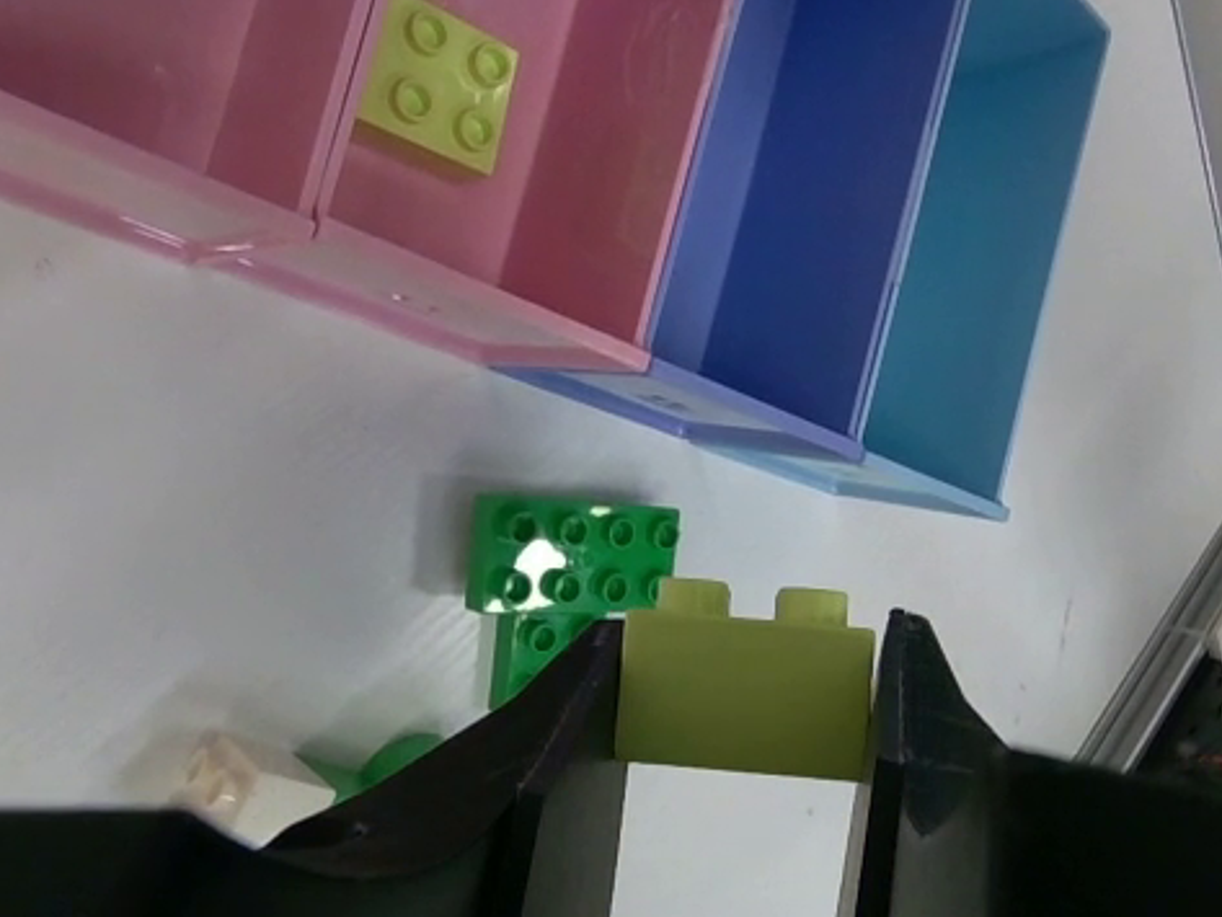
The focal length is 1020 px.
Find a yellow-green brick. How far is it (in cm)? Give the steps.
Location: (742, 703)
Edges: (741, 770), (754, 621)
Apparent size = √((754 − 741)² + (770 − 621)²) = 150 px
True size ≈ 1.9 cm
Distance = focal length × true size ÷ apparent size = 1020 × 1.9 ÷ 150 = 12.9 cm
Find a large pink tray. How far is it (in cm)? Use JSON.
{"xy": [140, 63], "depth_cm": 21.2}
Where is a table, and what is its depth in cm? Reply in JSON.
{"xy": [166, 424], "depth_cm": 22.7}
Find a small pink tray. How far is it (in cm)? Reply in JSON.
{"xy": [592, 140], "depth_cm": 25.5}
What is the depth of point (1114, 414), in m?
0.511
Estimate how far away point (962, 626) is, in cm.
44.5
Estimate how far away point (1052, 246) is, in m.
0.327
